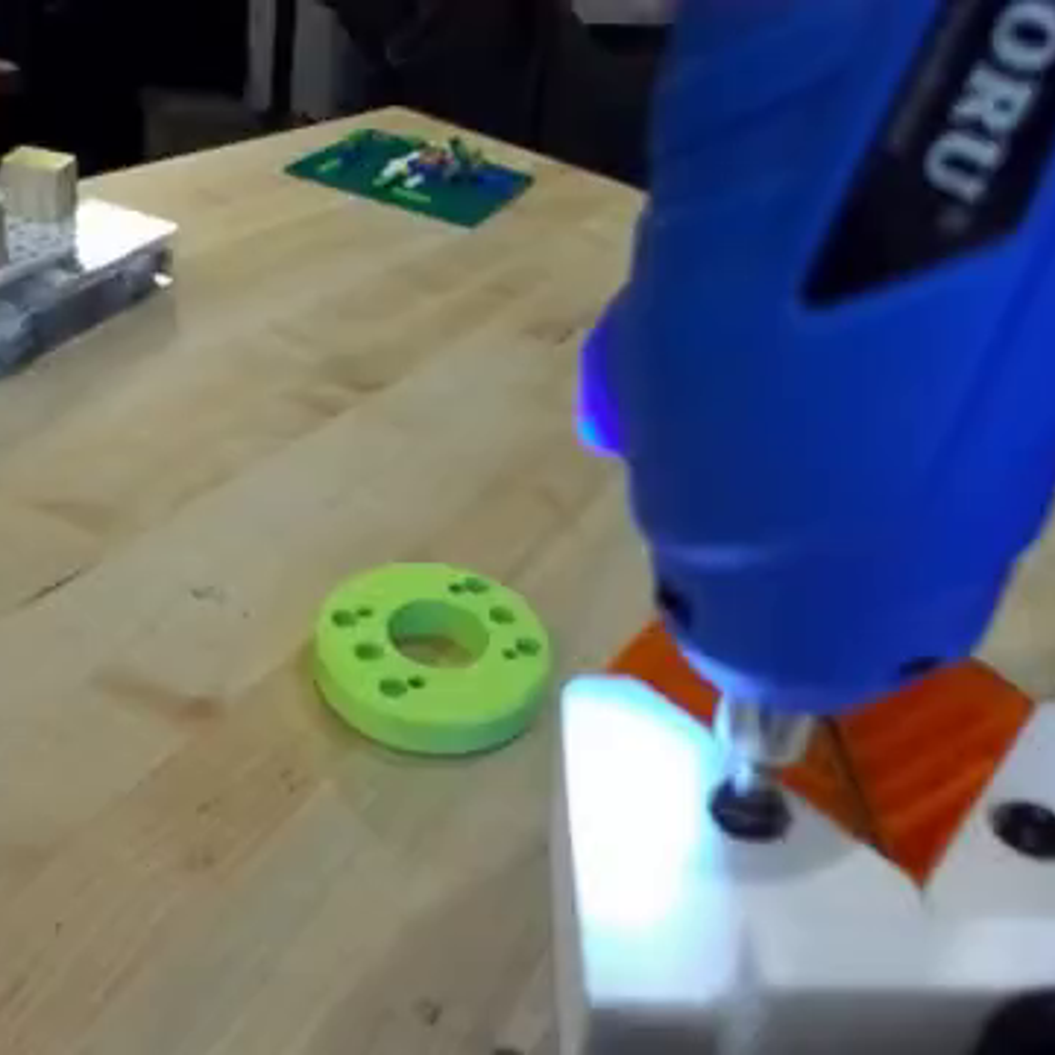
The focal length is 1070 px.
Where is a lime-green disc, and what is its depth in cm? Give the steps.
Position in the image: (429, 634)
Edges: (315, 659), (549, 659)
Span in the image = 549 − 315 = 234 px
True span ≈ 8.6 cm
Depth = focal length × true span / span in the image = 1070 × 8.6 / 234 = 39.3 cm
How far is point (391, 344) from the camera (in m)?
0.64
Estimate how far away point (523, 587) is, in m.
0.47
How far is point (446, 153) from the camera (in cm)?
93.2
